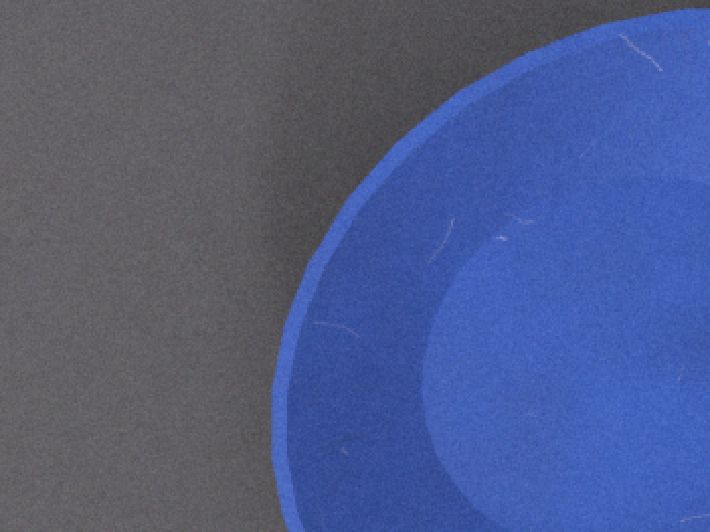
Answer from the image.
Next, the distance between the spot at x=261, y=274 and the plate at x=674, y=365.
Answer:
9.0 cm
What's the camera depth reading for the plate at x=674, y=365?
Answer:
21.8 cm
What's the 3D distance the spot at x=312, y=342 to the spot at x=603, y=294?
Answer:
6.6 cm
distance camera the spot at x=603, y=294
Answer:
21.0 cm
Say the depth of the spot at x=55, y=498.
Answer:
20.9 cm
How far apart, point to point, are the spot at x=120, y=498 and the spot at x=577, y=207?
Answer:
11.8 cm
Depth-wise, which is further back, the spot at x=312, y=342 or the spot at x=120, y=498?
Answer:
the spot at x=120, y=498
The spot at x=261, y=274: more than 40 cm from the lens or not?
Answer:
no
